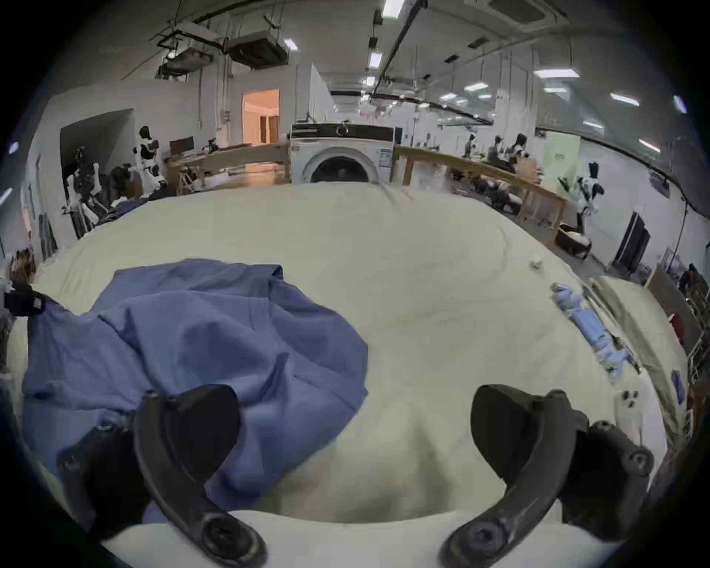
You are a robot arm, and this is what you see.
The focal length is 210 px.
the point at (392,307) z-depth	9 inches.
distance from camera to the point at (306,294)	9 inches.
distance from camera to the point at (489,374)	6 inches.
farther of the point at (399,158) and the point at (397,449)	The point at (399,158).
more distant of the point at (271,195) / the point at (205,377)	The point at (271,195).
